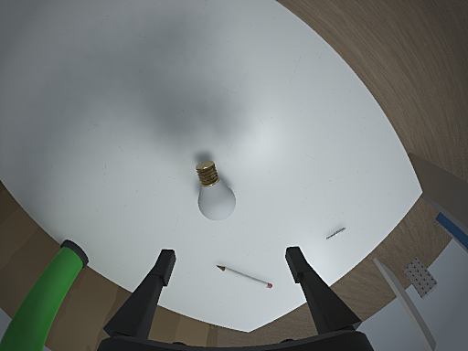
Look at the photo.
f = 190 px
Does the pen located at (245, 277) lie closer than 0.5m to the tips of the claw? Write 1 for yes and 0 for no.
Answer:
1
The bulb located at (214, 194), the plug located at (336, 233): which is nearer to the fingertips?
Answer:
The bulb
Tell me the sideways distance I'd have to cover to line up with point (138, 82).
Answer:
Left by 0.127m
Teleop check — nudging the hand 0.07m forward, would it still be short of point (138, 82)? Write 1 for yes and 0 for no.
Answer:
1
